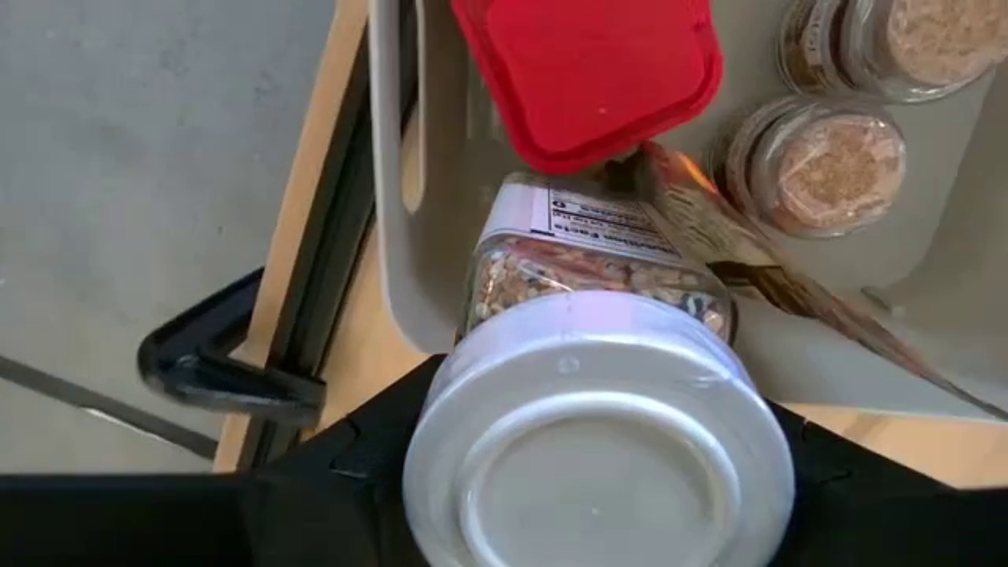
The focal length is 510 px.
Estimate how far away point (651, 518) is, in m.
0.06
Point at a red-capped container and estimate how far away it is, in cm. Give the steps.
Location: (600, 68)
Edge pixels: (489, 86), (717, 86)
Span in the image = 717 - 489 = 228 px
True span ≈ 4.8 cm
Distance from the camera = focal length × true span / span in the image = 510 × 4.8 / 228 = 10.7 cm
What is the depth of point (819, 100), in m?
0.14
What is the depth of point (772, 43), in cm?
17.2
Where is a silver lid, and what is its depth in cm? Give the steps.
Location: (600, 457)
Edge pixels: (418, 429), (778, 429)
Span in the image = 778 - 418 = 360 px
True span ≈ 4.1 cm
Distance from the camera = focal length × true span / span in the image = 510 × 4.1 / 360 = 5.8 cm
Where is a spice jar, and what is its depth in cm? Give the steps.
Location: (810, 163)
Edge pixels: (807, 100), (807, 237)
Span in the image = 237 - 100 = 137 px
True span ≈ 3.7 cm
Distance from the camera = focal length × true span / span in the image = 510 × 3.7 / 137 = 13.8 cm
